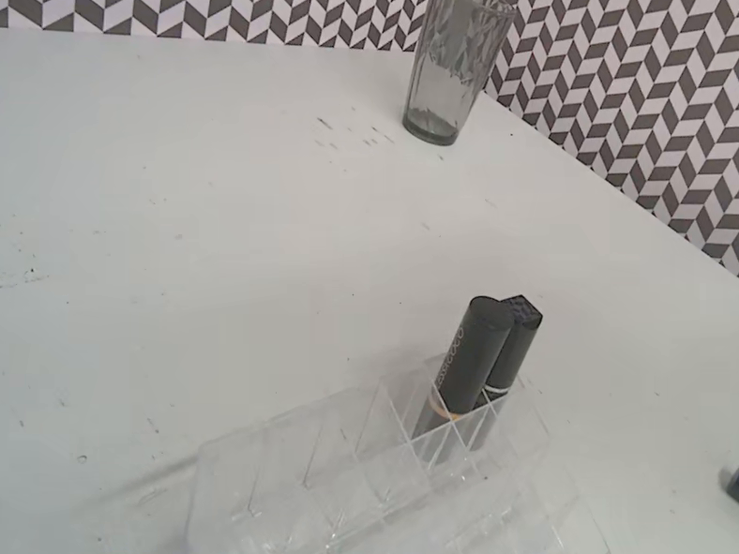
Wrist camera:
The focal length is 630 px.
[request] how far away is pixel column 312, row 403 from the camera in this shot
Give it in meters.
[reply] Around 0.321 m.
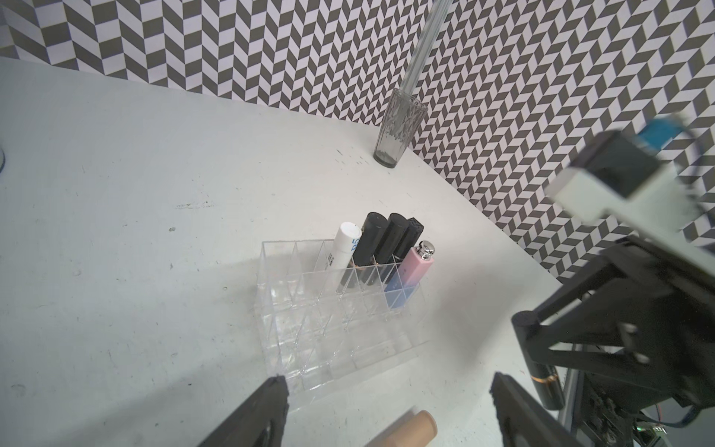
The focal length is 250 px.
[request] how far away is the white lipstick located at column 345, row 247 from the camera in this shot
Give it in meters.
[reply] Around 0.216 m.
